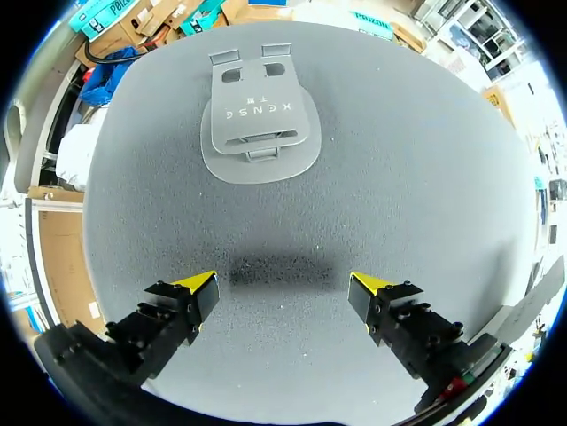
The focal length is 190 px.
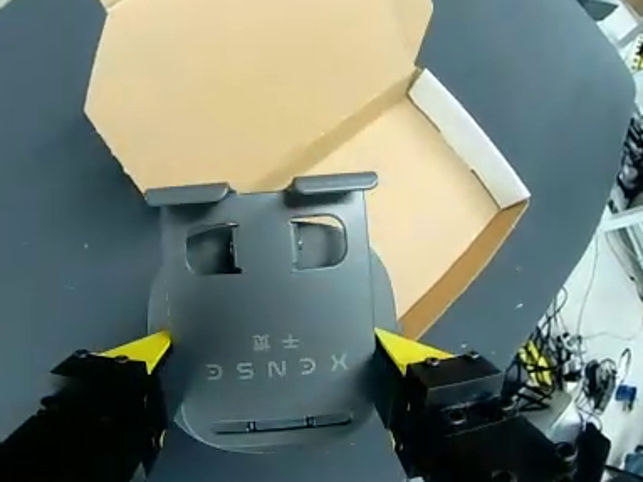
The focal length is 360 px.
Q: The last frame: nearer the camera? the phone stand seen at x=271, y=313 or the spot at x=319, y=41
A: The phone stand seen at x=271, y=313.
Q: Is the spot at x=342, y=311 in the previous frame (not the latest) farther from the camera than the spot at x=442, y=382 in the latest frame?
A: Yep.
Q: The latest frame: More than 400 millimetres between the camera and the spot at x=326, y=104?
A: Nope.
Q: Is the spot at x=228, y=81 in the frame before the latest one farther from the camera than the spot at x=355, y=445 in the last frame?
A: Nope.
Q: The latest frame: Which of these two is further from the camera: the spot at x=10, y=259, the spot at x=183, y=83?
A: The spot at x=10, y=259.
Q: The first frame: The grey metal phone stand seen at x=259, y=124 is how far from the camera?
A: 100 millimetres.
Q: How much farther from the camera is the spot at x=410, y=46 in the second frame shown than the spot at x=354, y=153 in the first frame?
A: 122 millimetres.
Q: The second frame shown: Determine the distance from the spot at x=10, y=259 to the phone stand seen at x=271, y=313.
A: 269 millimetres.
